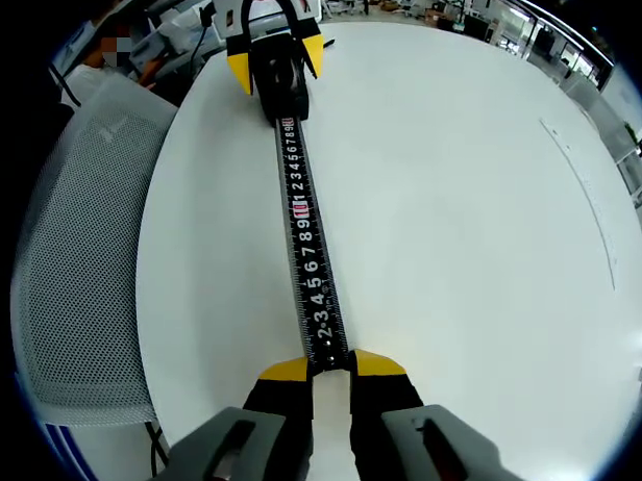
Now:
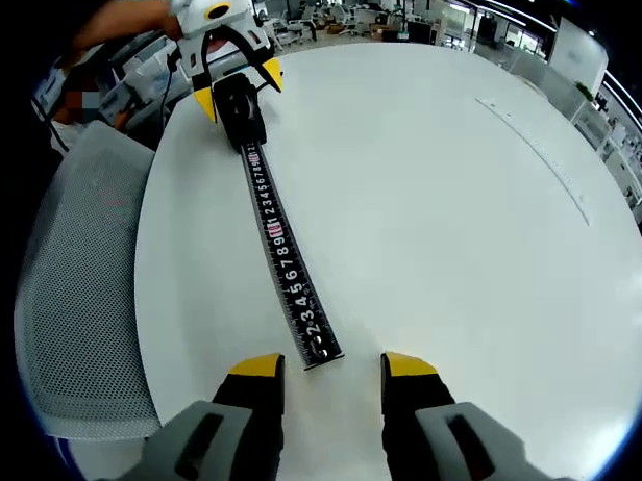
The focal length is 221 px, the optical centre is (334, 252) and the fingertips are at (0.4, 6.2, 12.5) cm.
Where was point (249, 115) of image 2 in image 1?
[292, 84]
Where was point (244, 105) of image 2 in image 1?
[287, 72]
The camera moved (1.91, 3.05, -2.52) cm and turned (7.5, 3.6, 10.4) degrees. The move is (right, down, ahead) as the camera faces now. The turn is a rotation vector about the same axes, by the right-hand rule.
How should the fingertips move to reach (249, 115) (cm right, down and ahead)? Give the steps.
Same point in image 1: (292, 84)
Lens distortion: large, but it has little effect on this depth
Without the rotation = (292, 84) rotated by (-7.5, -3.6, -10.4) degrees = (256, 134)
Disparity in y = 134 - 115 = 19 px
Pixels from centre = 134 - 252 = -118 px
Depth = (focal length * move down - pixels from centre * move ahead) / disparity = (221 * 3.05 - (-118) * (-2.52)) / 19 = (674.05 - 297.36) / 19 = 376.69 / 19 = 19.8 cm
Right of the camera ~ -9.5 cm
Down from the camera ~ -15.3 cm
Offset = (right, down, depth) - fingertips = (-9.5, -15.3, 19.8) - (0.4, 6.2, 12.5) = (-9.9, -21.5, 7.3) cm
If I closed now, would that point be between the fingertips? no
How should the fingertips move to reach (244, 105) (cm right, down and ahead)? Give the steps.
Same point in image 1: (287, 72)
Lens distortion: large, but it has little effect on this depth
Without the rotation = (287, 72) rotated by (-7.5, -3.6, -10.4) degrees = (250, 124)
Disparity in y = 124 - 105 = 19 px
Pixels from centre = 124 - 252 = -128 px
Depth = (focal length * move down - pixels from centre * move ahead) / disparity = (221 * 3.05 - (-128) * (-2.52)) / 19 = (674.05 - 322.56) / 19 = 351.49 / 19 = 18.5 cm
Right of the camera ~ -9.8 cm
Down from the camera ~ -15.9 cm
Offset = (right, down, depth) - fingertips = (-9.8, -15.9, 18.5) - (0.4, 6.2, 12.5) = (-10.2, -22.1, 6.0) cm
If I closed now, would that point be between the fingertips? no
